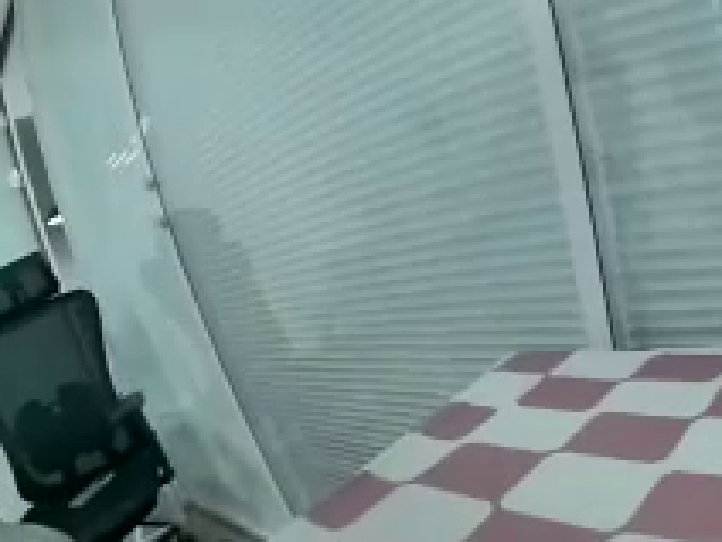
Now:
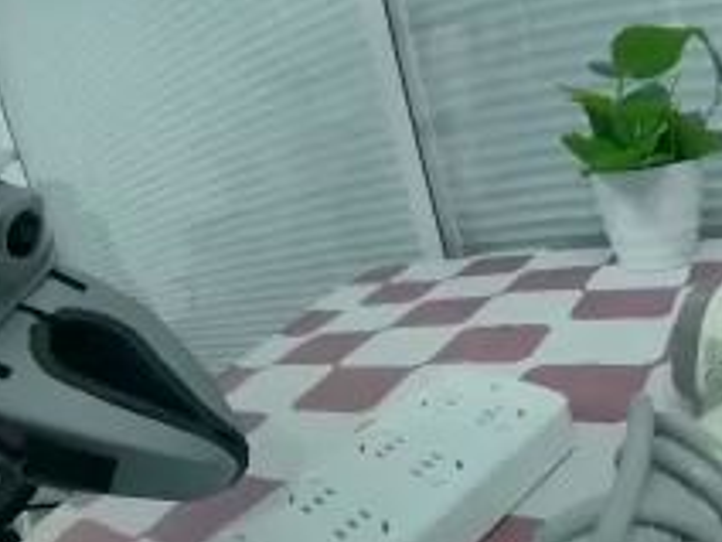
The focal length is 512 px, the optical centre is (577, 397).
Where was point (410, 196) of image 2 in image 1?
[577, 266]
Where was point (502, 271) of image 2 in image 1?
[694, 377]
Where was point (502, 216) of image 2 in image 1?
[679, 298]
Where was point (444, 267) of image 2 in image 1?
[617, 362]
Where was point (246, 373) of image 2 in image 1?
[382, 484]
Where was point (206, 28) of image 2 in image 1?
[354, 67]
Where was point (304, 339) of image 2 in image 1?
[453, 445]
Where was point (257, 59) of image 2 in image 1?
[410, 103]
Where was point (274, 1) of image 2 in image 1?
[430, 40]
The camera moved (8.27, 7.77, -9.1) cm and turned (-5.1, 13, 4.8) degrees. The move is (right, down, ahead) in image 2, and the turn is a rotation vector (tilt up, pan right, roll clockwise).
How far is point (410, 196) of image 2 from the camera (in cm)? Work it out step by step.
Match in image 1: (577, 266)
Lens distortion: too large to triangulate
Depth ≈ 66.4 cm
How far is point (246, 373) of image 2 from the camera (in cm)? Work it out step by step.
Match in image 1: (382, 484)
Lens distortion: too large to triangulate
Depth ≈ 45.1 cm
